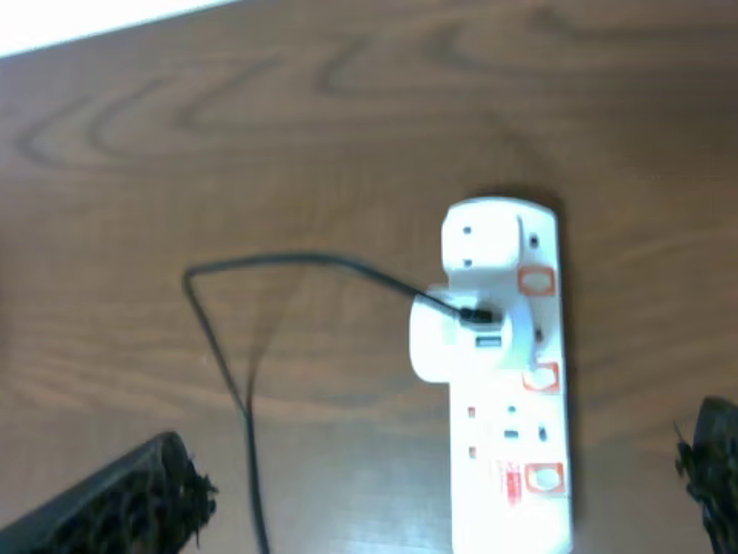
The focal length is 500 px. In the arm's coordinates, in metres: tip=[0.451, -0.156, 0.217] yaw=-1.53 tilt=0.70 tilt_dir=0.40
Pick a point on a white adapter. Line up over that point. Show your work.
White adapter: pixel (497, 360)
Going straight down, the gripper lands at: (522, 409)
Gap right in the picture: about -0.009 m
Gap up in the picture: about 0.026 m
Picture right, in the arm's axes = (cos(yaw), sin(yaw)) = (cos(-1.53), sin(-1.53)) = (0.041, -0.999)
Picture up, in the arm's axes = (-sin(yaw), cos(yaw)) = (0.999, 0.041)
Move = gap right * picture right + gap up * picture up = -0.009 * (0.041, -0.999) + 0.026 * (0.999, 0.041) = (0.026, 0.010) m
Goal = tip + move = (0.451, -0.156) + (0.026, 0.010) = (0.477, -0.146) m
Distance to move = sqrt(0.026^2 + 0.010^2) = 0.028 m
Lined up before the move (within 0.02 m)? 0.028 >= 0.02, so no
